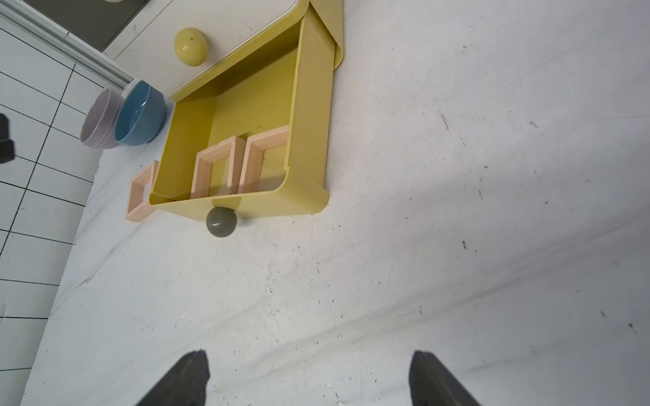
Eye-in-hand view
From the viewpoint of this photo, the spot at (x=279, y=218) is 28.3 centimeters away.
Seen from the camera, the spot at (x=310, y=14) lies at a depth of 25.2 centimeters.
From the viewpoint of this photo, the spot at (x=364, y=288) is 21.6 centimeters away.
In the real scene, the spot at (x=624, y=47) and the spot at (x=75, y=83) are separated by 88.8 centimeters, point to point.
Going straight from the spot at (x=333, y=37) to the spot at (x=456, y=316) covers 24.7 centimeters.
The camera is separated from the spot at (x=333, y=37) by 28.4 centimeters.
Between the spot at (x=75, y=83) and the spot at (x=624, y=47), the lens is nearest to the spot at (x=624, y=47).
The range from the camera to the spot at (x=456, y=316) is 18.1 centimeters.
